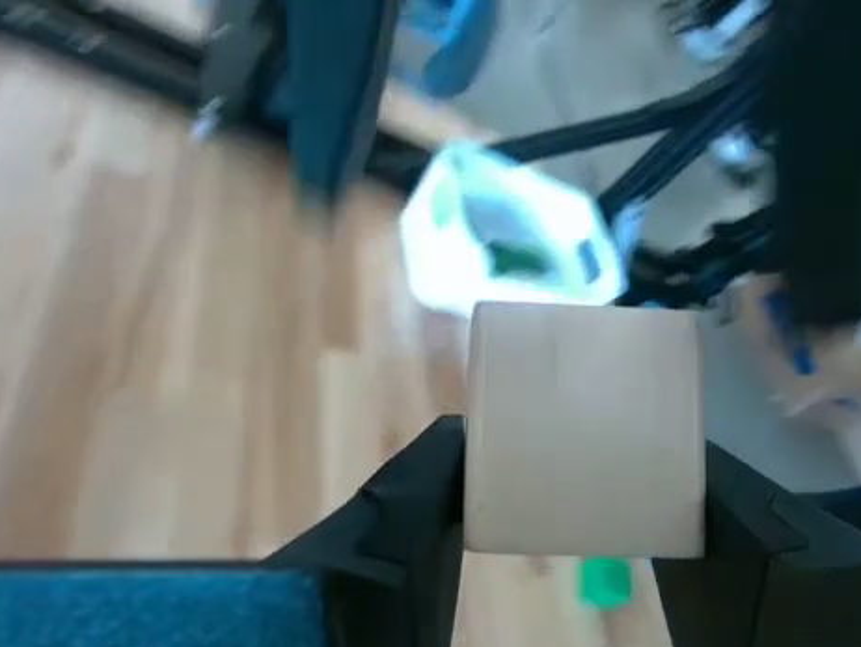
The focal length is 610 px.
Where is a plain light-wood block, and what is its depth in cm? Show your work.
Position in the image: (584, 403)
Endpoints: (583, 553), (587, 307)
Size in pixels = √((587 − 583)² + (553 − 307)²) = 246 px
True size ≈ 3.5 cm
Distance from the camera = focal length × true size / size in pixels = 610 × 3.5 / 246 = 8.7 cm
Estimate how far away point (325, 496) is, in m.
0.384
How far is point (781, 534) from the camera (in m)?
0.066
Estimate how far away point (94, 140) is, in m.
0.424
